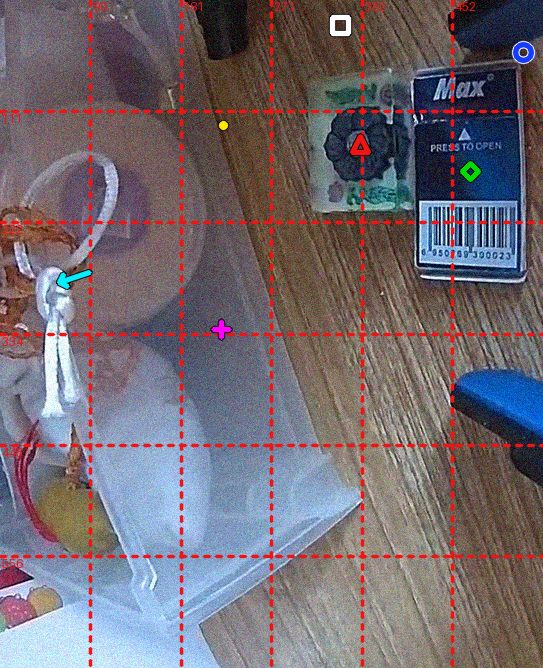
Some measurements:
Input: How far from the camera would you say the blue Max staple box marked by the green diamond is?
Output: around 107 mm
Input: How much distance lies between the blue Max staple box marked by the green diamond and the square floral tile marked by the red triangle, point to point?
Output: around 28 mm
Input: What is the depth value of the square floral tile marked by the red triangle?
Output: around 119 mm
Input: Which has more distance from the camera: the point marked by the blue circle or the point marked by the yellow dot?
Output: the point marked by the yellow dot
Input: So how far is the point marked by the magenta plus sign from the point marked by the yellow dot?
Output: around 70 mm
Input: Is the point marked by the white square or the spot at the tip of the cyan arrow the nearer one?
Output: the spot at the tip of the cyan arrow
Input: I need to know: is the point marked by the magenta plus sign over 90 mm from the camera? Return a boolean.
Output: true
